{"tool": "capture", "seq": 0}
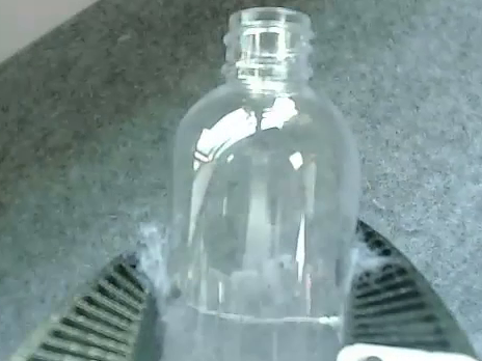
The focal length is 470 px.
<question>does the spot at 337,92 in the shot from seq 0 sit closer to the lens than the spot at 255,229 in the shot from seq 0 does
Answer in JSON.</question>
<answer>{"result": false}</answer>
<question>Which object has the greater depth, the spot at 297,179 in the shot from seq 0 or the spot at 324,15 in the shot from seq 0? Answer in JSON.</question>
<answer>{"result": "spot at 324,15 in the shot from seq 0"}</answer>
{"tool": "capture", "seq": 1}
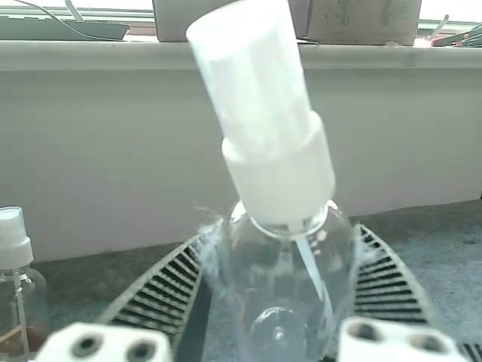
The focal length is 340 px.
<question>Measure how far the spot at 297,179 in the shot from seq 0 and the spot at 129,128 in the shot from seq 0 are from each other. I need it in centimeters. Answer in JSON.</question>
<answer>{"result_cm": 24.7}</answer>
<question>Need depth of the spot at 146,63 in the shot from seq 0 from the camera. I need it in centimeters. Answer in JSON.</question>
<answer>{"result_cm": 34.3}</answer>
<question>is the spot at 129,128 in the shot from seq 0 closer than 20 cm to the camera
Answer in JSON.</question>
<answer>{"result": false}</answer>
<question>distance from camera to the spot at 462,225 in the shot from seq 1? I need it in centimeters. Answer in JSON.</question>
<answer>{"result_cm": 51.5}</answer>
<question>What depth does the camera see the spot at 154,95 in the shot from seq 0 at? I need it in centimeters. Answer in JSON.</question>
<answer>{"result_cm": 33.6}</answer>
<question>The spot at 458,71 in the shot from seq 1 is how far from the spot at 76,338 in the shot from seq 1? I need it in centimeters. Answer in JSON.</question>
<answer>{"result_cm": 62.9}</answer>
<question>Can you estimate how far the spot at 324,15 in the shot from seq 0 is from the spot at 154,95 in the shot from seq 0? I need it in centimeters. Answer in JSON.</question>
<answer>{"result_cm": 13.4}</answer>
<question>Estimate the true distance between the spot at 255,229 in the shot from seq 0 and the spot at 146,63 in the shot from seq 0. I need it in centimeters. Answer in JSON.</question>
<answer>{"result_cm": 26.7}</answer>
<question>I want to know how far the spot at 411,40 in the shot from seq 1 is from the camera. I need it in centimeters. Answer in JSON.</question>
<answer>{"result_cm": 52.4}</answer>
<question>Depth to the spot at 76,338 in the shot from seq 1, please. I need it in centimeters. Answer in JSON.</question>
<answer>{"result_cm": 7.3}</answer>
